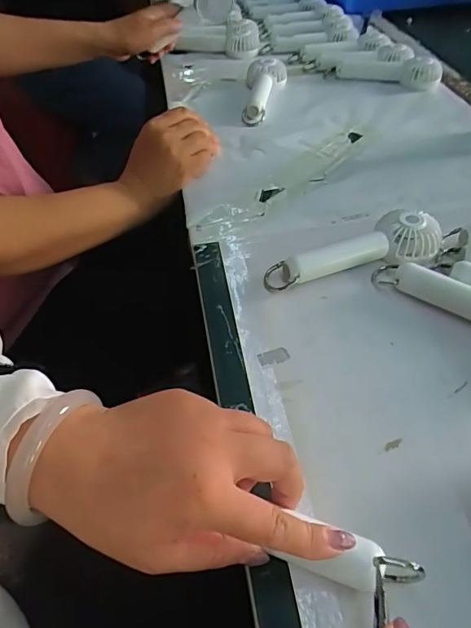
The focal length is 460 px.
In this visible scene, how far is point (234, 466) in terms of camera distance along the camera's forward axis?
22.1 cm

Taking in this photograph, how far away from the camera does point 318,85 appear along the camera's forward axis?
2.302ft

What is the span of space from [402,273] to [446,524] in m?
0.196

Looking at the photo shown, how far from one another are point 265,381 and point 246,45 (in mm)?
658

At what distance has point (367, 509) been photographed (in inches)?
11.00

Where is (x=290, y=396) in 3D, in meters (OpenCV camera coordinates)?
(0.039, 0.059, 0.330)

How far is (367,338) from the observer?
1.192 feet

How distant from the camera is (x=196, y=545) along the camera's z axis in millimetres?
227

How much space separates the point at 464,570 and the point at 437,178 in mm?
402

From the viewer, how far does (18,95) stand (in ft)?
3.490

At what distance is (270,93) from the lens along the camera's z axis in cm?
65.5

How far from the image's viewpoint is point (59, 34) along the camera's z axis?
0.646 meters

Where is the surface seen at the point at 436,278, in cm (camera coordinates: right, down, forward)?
(16.2, -2.9, 37.2)

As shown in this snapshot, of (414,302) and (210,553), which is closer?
(210,553)

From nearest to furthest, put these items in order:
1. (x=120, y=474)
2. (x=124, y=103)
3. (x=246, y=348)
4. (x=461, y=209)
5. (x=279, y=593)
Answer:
(x=120, y=474)
(x=279, y=593)
(x=246, y=348)
(x=461, y=209)
(x=124, y=103)

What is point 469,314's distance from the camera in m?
0.367

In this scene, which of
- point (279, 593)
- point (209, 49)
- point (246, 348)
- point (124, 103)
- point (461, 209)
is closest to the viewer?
point (279, 593)

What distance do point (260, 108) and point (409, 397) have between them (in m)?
0.442

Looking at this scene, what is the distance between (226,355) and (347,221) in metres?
0.207

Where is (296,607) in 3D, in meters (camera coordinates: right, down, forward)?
(0.032, 0.153, 0.242)

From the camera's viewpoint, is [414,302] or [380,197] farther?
[380,197]

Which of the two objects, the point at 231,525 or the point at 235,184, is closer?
the point at 231,525

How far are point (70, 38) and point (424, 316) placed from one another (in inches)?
24.06
